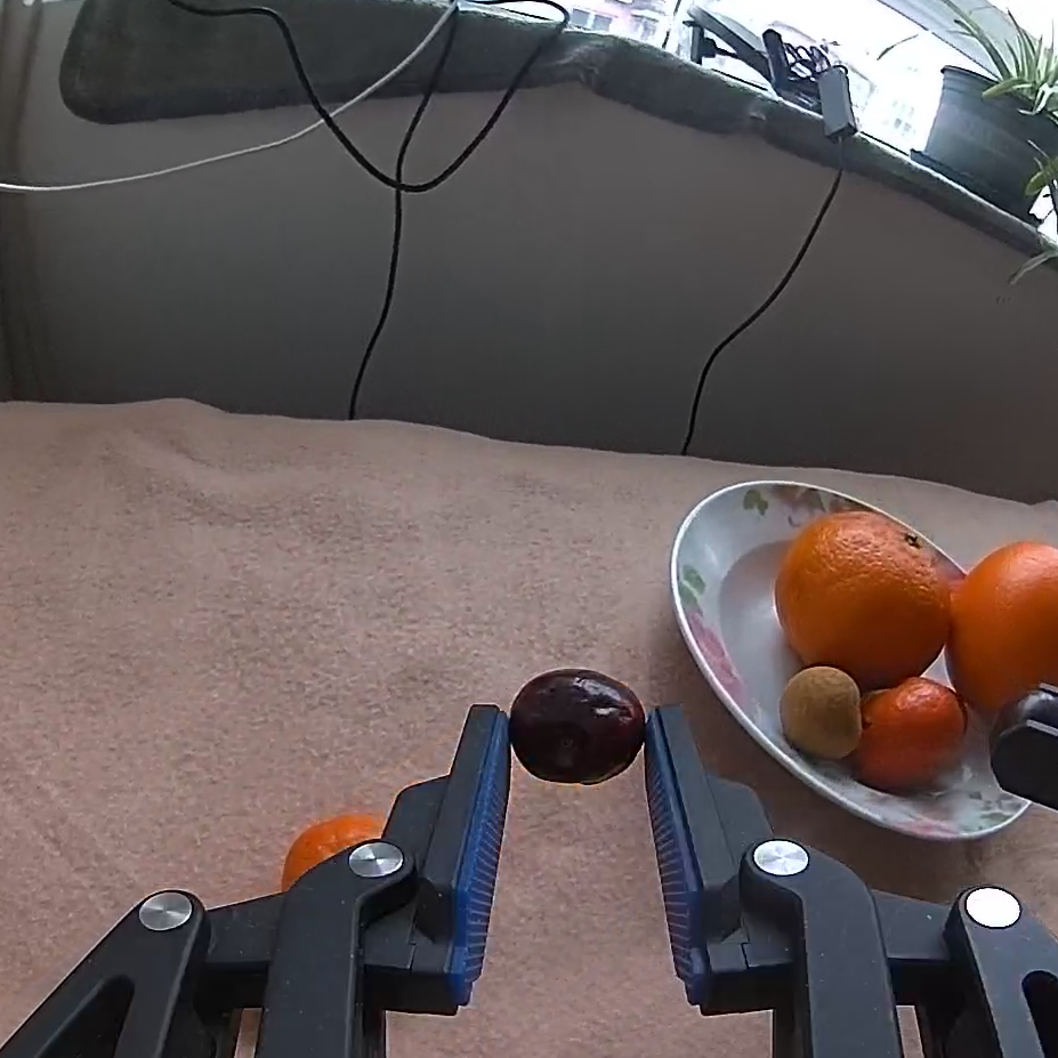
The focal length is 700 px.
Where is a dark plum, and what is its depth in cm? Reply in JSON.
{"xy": [575, 721], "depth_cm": 11.6}
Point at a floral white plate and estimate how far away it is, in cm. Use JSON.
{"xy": [727, 546], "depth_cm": 28.3}
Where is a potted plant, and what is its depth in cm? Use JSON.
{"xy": [1012, 144], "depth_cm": 45.8}
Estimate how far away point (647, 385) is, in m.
0.491
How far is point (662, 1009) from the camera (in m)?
0.158
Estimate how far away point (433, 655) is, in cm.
22.7
